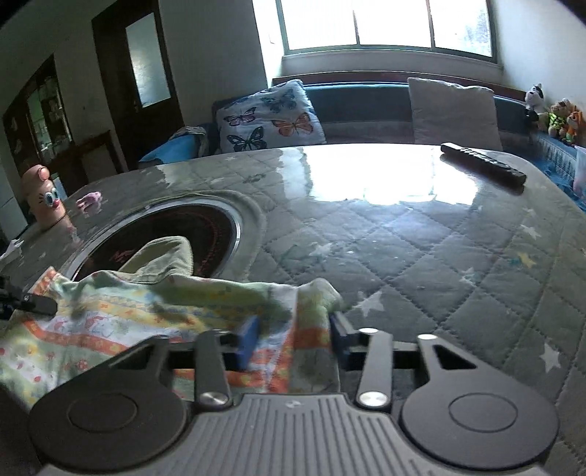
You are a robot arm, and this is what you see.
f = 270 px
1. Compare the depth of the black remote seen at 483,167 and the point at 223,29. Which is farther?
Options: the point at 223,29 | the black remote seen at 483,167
the point at 223,29
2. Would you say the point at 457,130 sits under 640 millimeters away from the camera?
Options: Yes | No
No
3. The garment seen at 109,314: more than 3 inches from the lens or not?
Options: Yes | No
Yes
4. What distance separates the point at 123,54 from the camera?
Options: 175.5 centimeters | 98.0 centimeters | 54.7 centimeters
175.5 centimeters
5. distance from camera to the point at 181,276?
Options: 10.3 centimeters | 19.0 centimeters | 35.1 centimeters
19.0 centimeters
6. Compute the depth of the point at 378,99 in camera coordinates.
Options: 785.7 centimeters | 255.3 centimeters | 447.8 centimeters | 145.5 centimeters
145.5 centimeters
